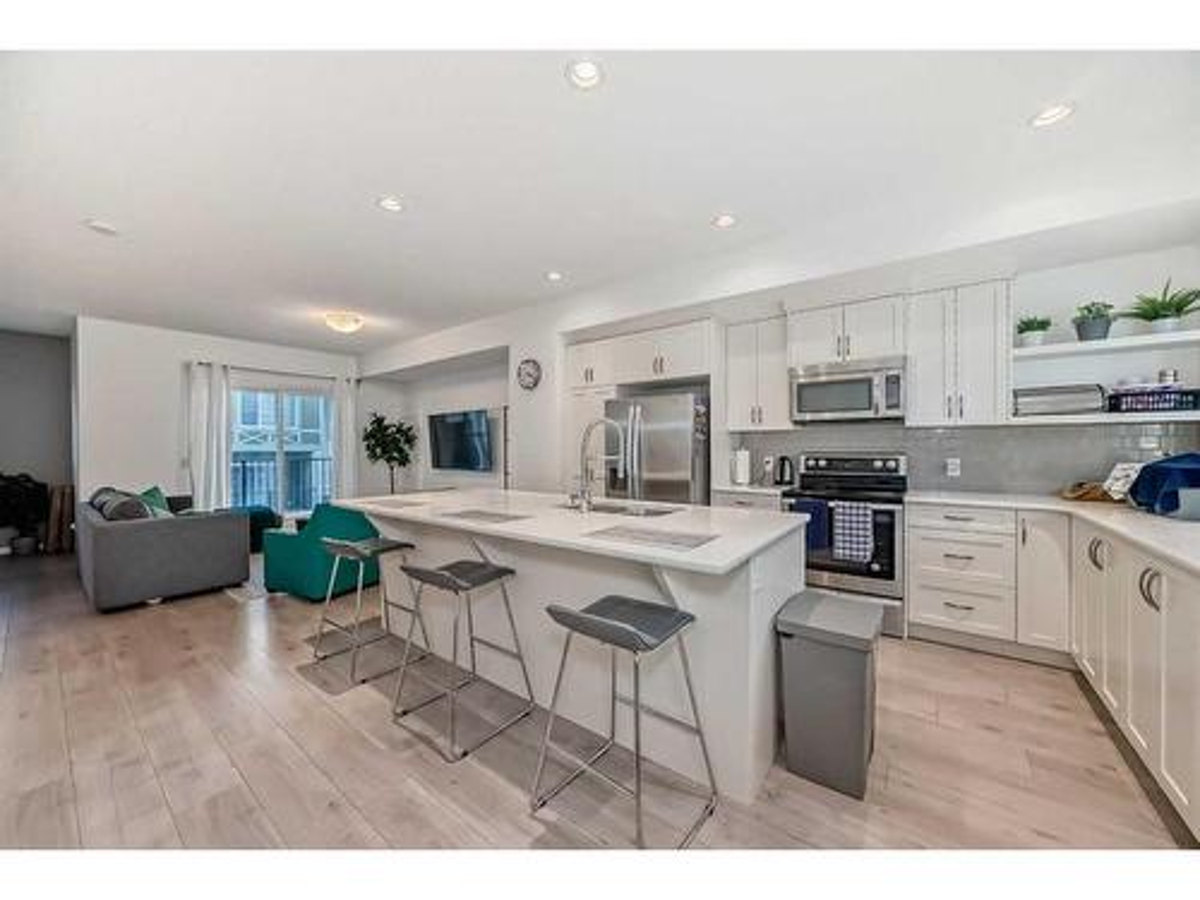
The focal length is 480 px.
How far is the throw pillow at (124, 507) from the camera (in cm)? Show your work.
Edges: (98, 511), (148, 507)
True size ≈ 38.0 cm
Apparent size = √((148 − 98)² + (511 − 507)²) = 50 px
Depth = focal length × true size ÷ apparent size = 480 × 38.0 ÷ 50 = 364.8 cm
